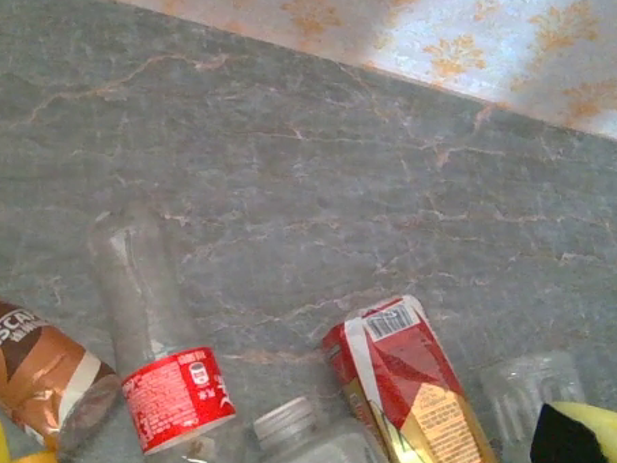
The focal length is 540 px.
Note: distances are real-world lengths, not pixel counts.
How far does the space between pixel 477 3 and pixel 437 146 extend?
0.417 feet

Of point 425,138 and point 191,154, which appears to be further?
point 425,138

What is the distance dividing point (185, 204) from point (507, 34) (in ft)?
1.065

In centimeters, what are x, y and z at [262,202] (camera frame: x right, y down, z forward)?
(-4.0, -2.5, 45.1)

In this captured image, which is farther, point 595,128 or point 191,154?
point 595,128

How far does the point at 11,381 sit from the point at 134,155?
214mm

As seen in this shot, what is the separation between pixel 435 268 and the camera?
1.509 ft

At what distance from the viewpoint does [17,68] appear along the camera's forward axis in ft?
1.497

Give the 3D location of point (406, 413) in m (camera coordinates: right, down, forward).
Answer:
(0.060, 0.113, 0.338)

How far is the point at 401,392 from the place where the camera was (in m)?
0.342

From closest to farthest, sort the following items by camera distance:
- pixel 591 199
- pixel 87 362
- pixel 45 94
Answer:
pixel 87 362, pixel 45 94, pixel 591 199

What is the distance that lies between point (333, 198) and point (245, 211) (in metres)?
0.078

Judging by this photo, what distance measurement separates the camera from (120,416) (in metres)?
0.353

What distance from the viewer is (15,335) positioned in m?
0.305

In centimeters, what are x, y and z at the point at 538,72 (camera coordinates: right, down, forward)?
(21.7, -15.0, 52.5)

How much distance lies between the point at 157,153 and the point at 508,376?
32.0 centimetres

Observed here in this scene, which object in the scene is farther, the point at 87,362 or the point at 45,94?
the point at 45,94

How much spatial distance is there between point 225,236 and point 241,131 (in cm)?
10.6

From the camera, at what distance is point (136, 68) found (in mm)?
485

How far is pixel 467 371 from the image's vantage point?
42.5 centimetres

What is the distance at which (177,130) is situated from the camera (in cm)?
46.5

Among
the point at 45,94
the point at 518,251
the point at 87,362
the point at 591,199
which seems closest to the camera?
the point at 87,362

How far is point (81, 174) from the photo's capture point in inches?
16.73
